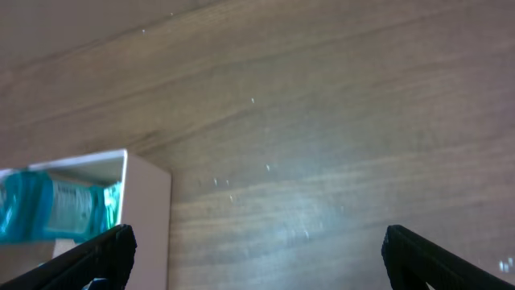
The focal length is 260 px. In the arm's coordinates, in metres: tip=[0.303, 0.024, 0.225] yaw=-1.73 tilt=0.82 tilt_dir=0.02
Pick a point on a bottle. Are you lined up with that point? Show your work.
Bottle: pixel (55, 210)
Going straight down, the gripper lands at: (295, 245)
Offset right in the picture ≈ -0.263 m
Offset up in the picture ≈ 0.035 m
Picture right, in the arm's axes = (cos(yaw), sin(yaw)) = (cos(-1.73), sin(-1.73)) = (-0.159, -0.987)
Picture up, in the arm's axes = (-sin(yaw), cos(yaw)) = (0.987, -0.159)
Move = offset right · picture right + offset up · picture up = -0.263 · (-0.159, -0.987) + 0.035 · (0.987, -0.159) = (0.076, 0.254) m
Goal = tip + move = (0.303, 0.024) + (0.076, 0.254) = (0.379, 0.278) m
Length of the move = √(0.076² + 0.254²) = 0.265 m
Lined up (within 0.02 m)? 0.265 ≥ 0.02, so no
